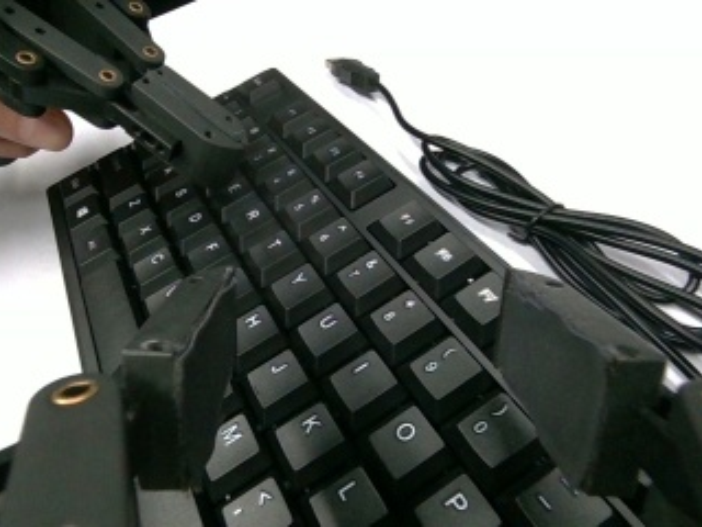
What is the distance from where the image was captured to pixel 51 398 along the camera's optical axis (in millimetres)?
58

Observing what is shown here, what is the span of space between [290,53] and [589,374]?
268mm

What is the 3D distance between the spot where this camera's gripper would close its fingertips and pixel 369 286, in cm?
3.0

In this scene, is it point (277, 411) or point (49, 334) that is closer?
point (277, 411)

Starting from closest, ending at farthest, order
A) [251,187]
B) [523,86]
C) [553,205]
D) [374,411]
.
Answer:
[374,411], [553,205], [251,187], [523,86]

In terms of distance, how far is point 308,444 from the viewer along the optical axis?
0.117 meters

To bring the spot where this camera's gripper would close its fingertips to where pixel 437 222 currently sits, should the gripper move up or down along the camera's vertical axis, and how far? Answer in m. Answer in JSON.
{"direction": "up", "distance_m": 0.020}

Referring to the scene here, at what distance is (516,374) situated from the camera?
9.2 cm

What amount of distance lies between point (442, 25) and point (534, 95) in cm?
8.6

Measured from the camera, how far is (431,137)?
0.636ft

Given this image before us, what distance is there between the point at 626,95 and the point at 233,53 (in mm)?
220

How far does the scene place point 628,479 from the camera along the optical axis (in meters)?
0.071

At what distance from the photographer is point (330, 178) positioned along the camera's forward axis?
0.181 m

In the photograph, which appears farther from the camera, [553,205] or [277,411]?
[553,205]

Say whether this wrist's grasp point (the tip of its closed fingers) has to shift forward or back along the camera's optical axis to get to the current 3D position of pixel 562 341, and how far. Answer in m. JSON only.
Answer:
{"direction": "back", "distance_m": 0.036}

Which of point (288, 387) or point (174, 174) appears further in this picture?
point (174, 174)

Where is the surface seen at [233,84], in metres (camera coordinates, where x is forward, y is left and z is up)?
(0.274, 0.069, 0.104)

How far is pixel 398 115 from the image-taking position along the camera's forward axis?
21.1 centimetres

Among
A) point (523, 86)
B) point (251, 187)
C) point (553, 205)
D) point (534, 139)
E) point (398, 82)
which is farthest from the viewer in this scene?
point (398, 82)

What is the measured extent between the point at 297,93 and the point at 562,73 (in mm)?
125

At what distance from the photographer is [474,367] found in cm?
12.1

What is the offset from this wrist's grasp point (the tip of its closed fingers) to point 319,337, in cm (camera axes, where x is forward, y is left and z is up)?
(2.3, 1.1, -1.4)

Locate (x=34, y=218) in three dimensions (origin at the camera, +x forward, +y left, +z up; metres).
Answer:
(0.227, 0.158, 0.023)

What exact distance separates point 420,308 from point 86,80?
12.6cm

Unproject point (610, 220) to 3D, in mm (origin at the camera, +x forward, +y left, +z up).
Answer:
(155, -81, 13)

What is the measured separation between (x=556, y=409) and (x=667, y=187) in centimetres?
13.5

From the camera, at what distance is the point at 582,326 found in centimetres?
7.5
